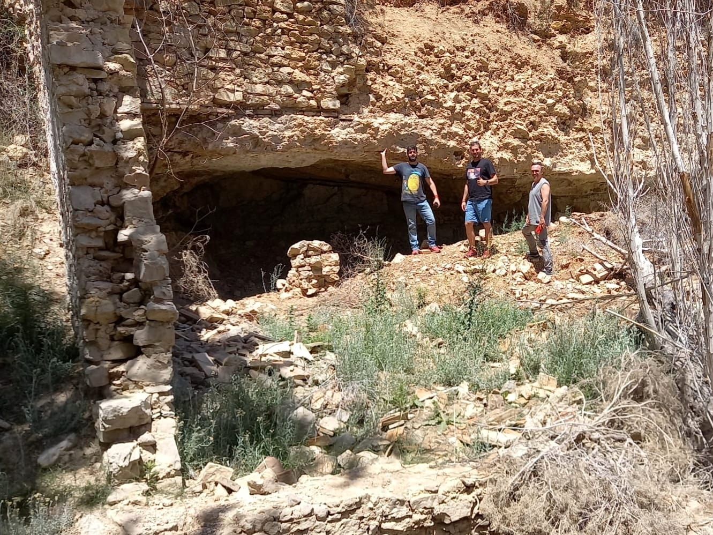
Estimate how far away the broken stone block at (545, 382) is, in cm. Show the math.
Endpoints: (536, 378), (557, 385)
Physical size ≈ 16.7 cm
Size in the image = √((557 - 536)² + (385 - 378)²) = 22 px
Focal length ≈ 580 px
Distance = focal length × physical size / size in the image = 580 × 16.7 / 22 = 440.3 cm
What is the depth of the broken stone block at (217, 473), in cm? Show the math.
Endpoints: (197, 478), (234, 471)
Physical size ≈ 21.4 cm
Size in the image = √((234 - 197)² + (478 - 471)²) = 38 px
Distance = focal length × physical size / size in the image = 580 × 21.4 / 38 = 326.6 cm
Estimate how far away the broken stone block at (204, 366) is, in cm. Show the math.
Endpoints: (198, 352), (214, 377)
Physical size ≈ 22.6 cm
Size in the image = √((214 - 198)² + (377 - 352)²) = 30 px
Distance = focal length × physical size / size in the image = 580 × 22.6 / 30 = 436.9 cm
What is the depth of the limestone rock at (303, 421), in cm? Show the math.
Endpoints: (299, 406), (307, 436)
Physical size ≈ 20.9 cm
Size in the image = √((307 - 299)² + (436 - 406)²) = 31 px
Distance = focal length × physical size / size in the image = 580 × 20.9 / 31 = 391.0 cm
